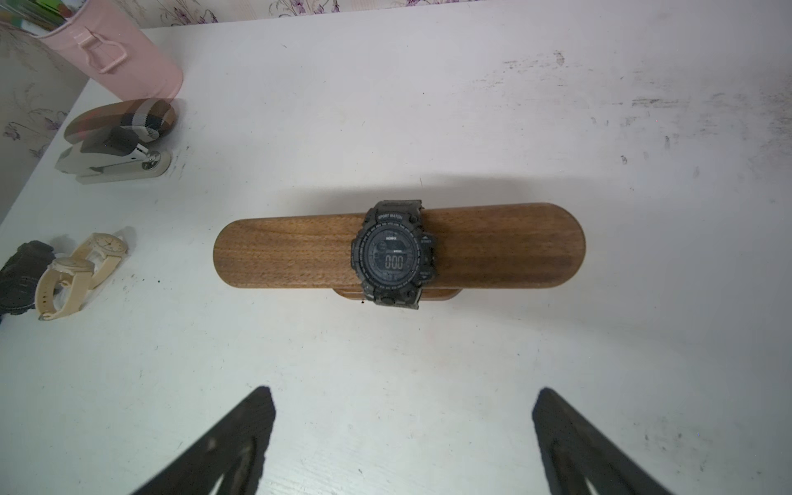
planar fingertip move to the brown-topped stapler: 34 cm to the left and 4 cm up
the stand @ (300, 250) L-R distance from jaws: 7 cm to the left
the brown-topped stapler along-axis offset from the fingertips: 28 cm
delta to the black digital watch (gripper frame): 0 cm to the left, 1 cm up and 8 cm forward
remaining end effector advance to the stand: 11 cm
